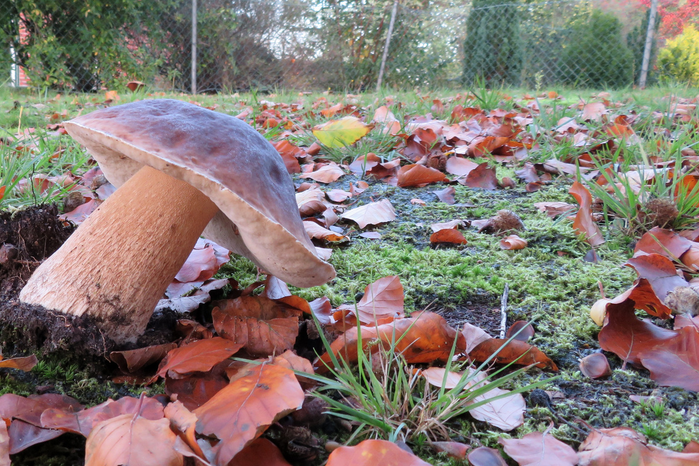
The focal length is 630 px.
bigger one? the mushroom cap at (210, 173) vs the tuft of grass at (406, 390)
The mushroom cap.
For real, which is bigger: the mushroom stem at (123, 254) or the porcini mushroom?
The porcini mushroom.
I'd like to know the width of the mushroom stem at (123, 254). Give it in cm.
Around 5.2 centimeters.
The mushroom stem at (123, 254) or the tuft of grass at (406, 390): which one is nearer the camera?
The tuft of grass.
